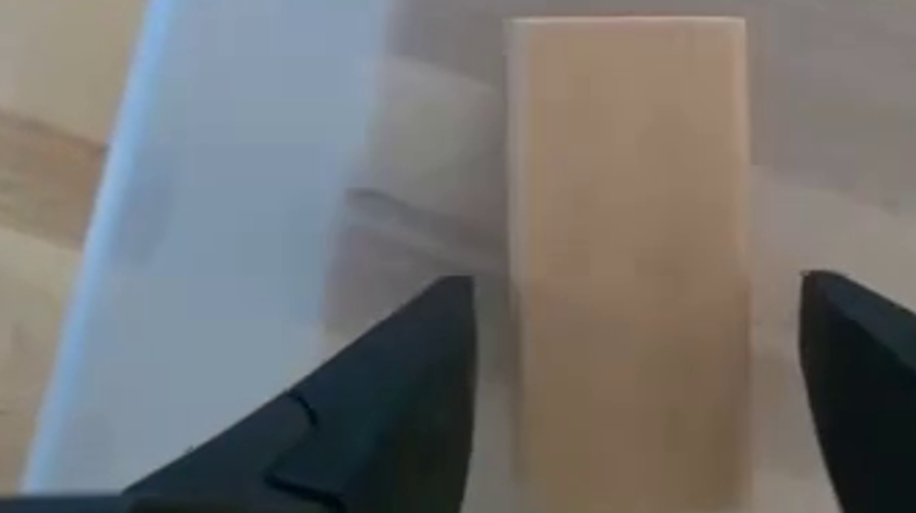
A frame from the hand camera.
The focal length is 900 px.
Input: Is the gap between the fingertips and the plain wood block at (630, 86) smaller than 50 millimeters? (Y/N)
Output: Y
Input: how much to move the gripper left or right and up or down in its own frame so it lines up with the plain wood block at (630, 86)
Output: left 2 millimeters; up 25 millimeters
